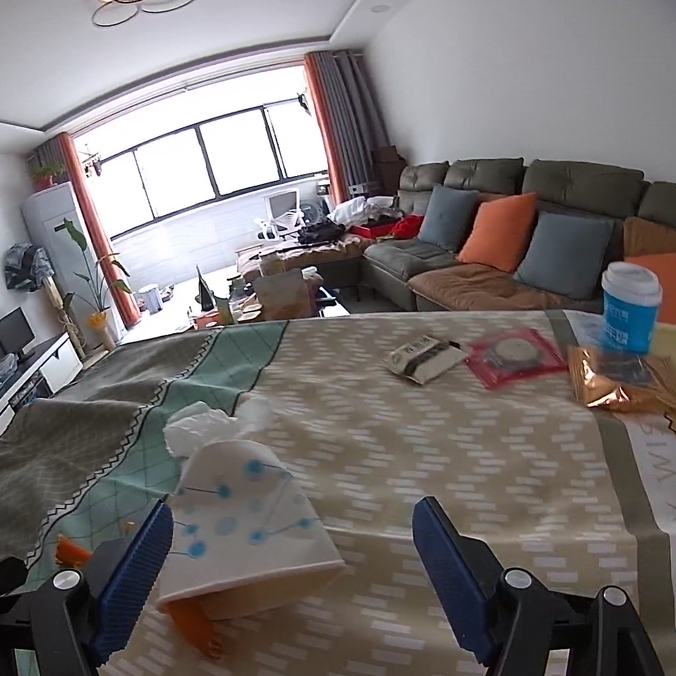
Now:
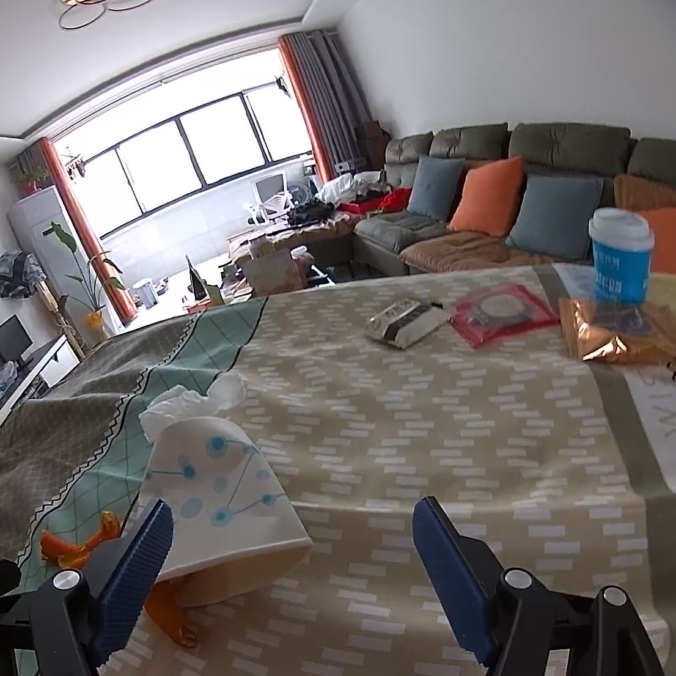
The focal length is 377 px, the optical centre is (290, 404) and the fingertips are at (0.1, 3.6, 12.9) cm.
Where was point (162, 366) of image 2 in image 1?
[180, 380]
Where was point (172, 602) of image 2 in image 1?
[202, 615]
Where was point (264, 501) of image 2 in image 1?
[301, 524]
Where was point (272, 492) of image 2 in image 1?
[308, 516]
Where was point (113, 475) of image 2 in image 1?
[132, 485]
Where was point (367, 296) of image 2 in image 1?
[386, 329]
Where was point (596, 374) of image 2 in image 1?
[599, 420]
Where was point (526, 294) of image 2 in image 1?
[538, 339]
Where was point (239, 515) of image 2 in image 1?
[274, 536]
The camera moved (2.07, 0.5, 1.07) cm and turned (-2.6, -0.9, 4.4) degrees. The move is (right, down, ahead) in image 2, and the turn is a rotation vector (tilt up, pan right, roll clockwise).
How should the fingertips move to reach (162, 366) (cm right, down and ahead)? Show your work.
In image 1: (180, 380)
Lens distortion: too large to triangulate
Estimated depth ≈ 34.7 cm
Right of the camera ≈ -12.4 cm
Down from the camera ≈ -3.6 cm
From the fingertips = (right, down, depth) - fingertips = (-12.4, -3.6, 34.7) - (0.1, 3.6, 12.9) = (-12.5, -7.2, 21.8) cm
If I closed now, would that point be between the fingertips? no
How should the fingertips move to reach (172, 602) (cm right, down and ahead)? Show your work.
In image 1: (202, 615)
Lens distortion: too large to triangulate
Estimated depth ≈ 14.1 cm
Right of the camera ≈ -5.1 cm
Down from the camera ≈ 8.6 cm
From the fingertips = (right, down, depth) - fingertips = (-5.1, 8.6, 14.1) - (0.1, 3.6, 12.9) = (-5.2, 5.0, 1.2) cm
If I closed now, would that point be between the fingertips? no
